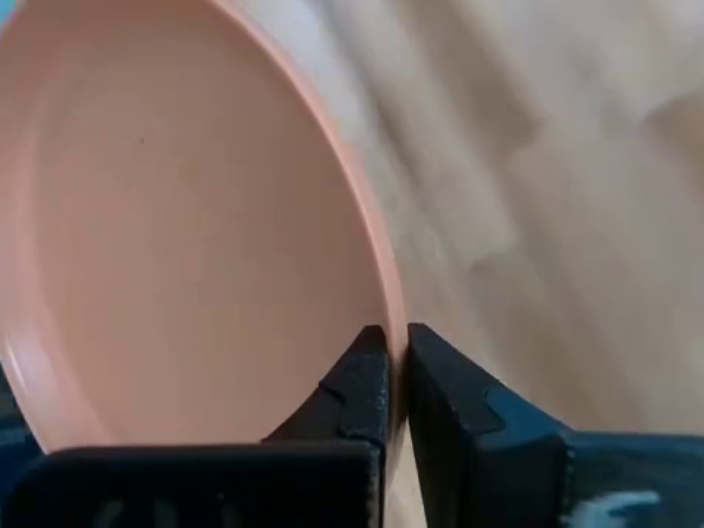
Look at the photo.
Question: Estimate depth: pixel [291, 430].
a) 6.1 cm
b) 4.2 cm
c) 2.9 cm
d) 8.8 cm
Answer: a)

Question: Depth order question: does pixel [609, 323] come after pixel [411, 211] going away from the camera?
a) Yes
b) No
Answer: b)

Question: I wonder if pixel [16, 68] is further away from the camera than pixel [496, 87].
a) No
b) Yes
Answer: a)

